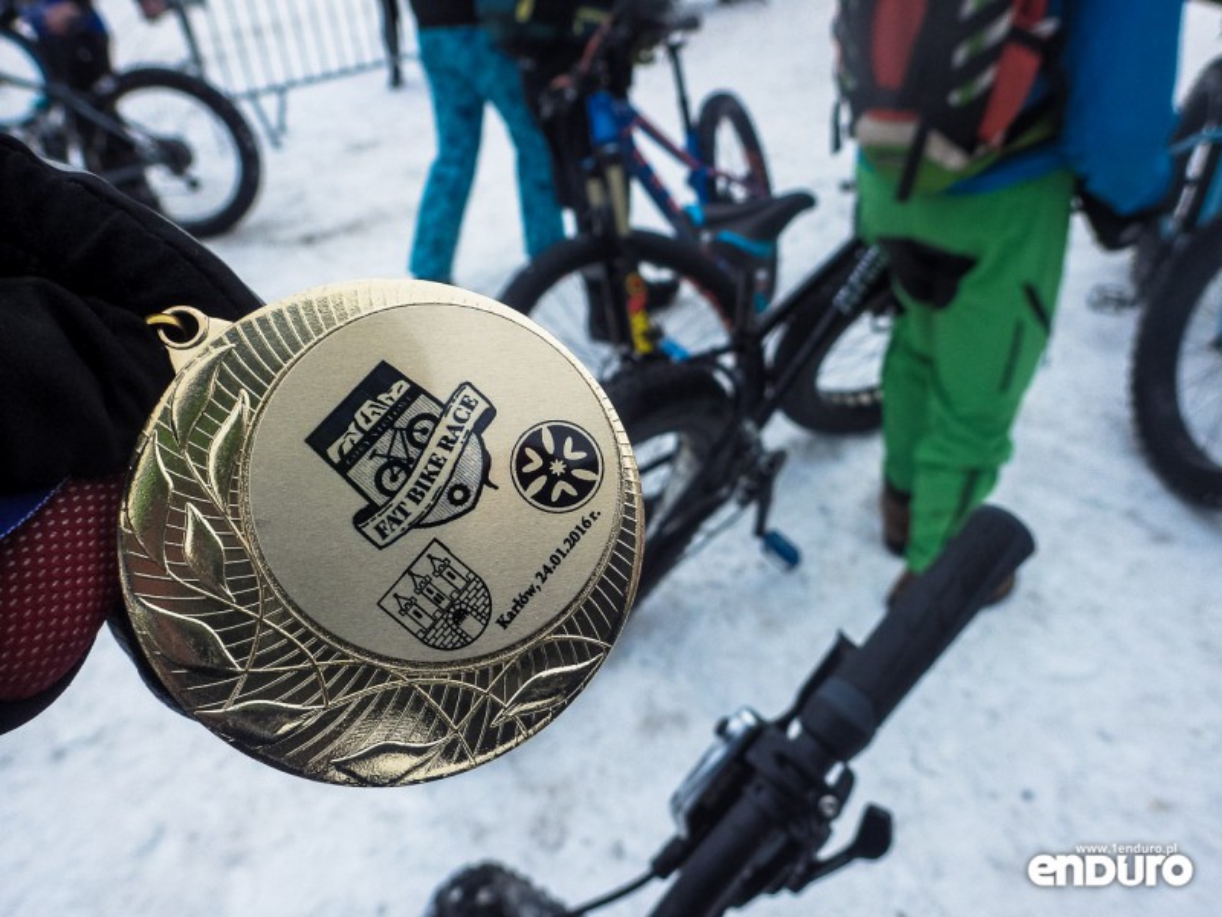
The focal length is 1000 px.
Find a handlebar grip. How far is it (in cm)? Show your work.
Pixel: (915, 631)
Endpoints: (821, 742), (1016, 518)
Size in the image = sqrt((1016 - 821)^2 + (742 - 518)^2) = 297 px
Real size: about 11.5 cm
Depth = focal length * real size / size in the image = 1000 * 11.5 / 297 = 38.7 cm
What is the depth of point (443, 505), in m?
0.27
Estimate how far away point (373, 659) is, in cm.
26.8
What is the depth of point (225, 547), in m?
0.26
